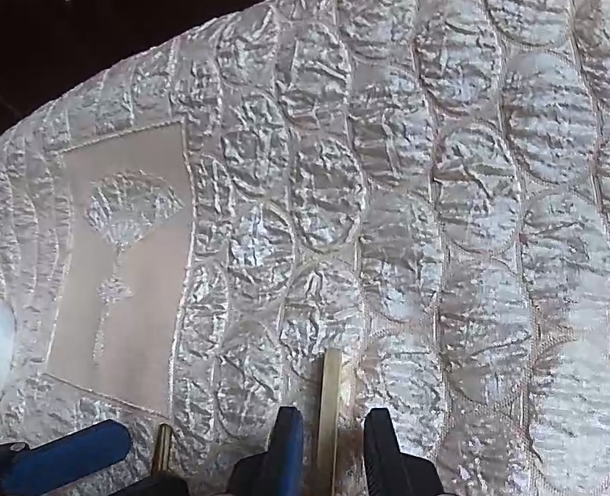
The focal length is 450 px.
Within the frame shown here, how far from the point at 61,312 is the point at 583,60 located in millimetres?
268

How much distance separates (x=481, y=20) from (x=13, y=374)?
0.300m

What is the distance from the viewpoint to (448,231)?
0.464 feet

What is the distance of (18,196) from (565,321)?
320 millimetres

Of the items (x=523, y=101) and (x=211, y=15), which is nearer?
(x=523, y=101)

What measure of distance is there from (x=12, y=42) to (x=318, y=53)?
3.183ft

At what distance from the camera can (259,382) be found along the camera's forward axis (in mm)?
152

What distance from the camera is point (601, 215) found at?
0.118 m

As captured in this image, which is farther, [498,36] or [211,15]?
[211,15]

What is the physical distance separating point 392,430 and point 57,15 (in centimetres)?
96.4

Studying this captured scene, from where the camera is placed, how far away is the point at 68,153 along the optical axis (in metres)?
0.233

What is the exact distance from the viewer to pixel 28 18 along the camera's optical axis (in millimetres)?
712

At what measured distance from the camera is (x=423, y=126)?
146 millimetres

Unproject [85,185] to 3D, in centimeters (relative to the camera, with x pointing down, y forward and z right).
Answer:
(-3.8, 23.1, -12.4)

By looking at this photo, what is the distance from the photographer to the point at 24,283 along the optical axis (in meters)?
0.259

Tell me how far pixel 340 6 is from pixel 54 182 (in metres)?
0.196

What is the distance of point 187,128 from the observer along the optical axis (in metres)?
0.192

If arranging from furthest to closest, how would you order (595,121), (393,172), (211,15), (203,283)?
(211,15) → (203,283) → (393,172) → (595,121)

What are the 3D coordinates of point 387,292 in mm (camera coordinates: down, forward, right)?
(14, 147, 27)

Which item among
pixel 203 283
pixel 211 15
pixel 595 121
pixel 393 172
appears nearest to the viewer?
pixel 595 121

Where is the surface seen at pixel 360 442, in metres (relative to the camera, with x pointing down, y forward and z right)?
(0.060, 0.128, 0.017)

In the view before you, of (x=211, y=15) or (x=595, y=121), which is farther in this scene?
(x=211, y=15)

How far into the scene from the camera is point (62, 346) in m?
0.211
